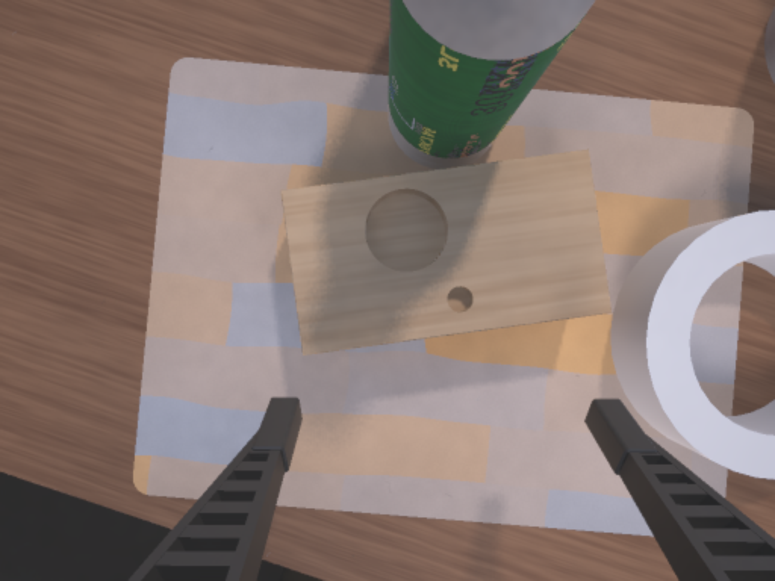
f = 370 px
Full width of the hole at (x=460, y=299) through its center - 0.010 m
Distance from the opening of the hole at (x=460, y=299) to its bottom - 0.005 m
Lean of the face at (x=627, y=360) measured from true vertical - 0°
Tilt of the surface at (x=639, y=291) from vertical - 0°
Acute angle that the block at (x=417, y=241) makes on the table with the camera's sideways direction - 8°
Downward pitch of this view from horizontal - 89°
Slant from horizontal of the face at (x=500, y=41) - 90°
